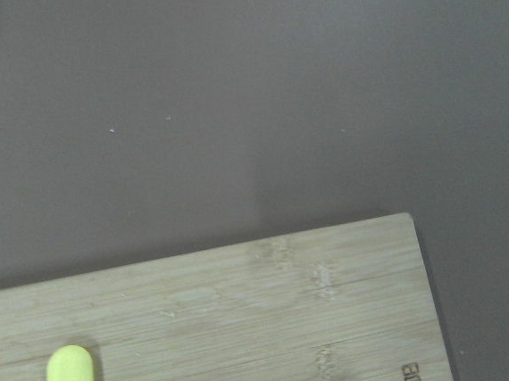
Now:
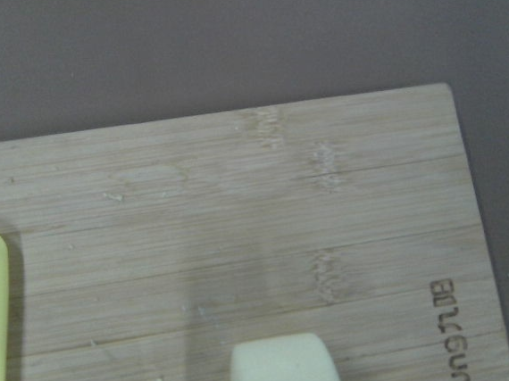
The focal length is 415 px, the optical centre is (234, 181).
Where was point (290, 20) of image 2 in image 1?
[291, 161]
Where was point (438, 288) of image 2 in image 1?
[407, 370]
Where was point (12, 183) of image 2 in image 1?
[92, 307]
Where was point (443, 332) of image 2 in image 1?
out of view
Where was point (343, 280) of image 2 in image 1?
[338, 368]
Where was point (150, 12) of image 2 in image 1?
[185, 159]
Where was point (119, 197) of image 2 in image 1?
[172, 314]
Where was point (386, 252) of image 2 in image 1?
[369, 345]
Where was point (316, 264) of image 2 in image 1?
[318, 357]
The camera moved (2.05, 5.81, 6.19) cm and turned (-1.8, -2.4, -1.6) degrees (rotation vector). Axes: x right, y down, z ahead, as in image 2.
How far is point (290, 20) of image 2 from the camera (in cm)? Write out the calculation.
Match in image 1: (291, 161)
Lens distortion: small
Corrected for the turn = (291, 161) rotated by (1.8, 2.4, 1.6) degrees = (310, 150)
Disparity in y = 150 - 20 = 130 px
Pixels from centre = 150 - 181 = -31 px
Depth = (focal length * move down - pixels from centre * move ahead) / disparity = (415 * 5.81 - (-31) * 6.19) / 130 = (2411.15 - (-191.89)) / 130 = 2603.04 / 130 = 20.0 cm
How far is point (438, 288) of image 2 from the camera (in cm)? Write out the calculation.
Match in image 1: (407, 370)
Lens distortion: small
Corrected for the turn = (407, 370) rotated by (1.8, 2.4, 1.6) degrees = (420, 363)
Disparity in y = 363 - 288 = 75 px
Pixels from centre = 363 - 181 = 182 px
Depth = (focal length * move down - pixels from centre * move ahead) / disparity = (415 * 5.81 - 182 * 6.19) / 75 = (2411.15 - 1126.58) / 75 = 1284.57 / 75 = 17.1 cm
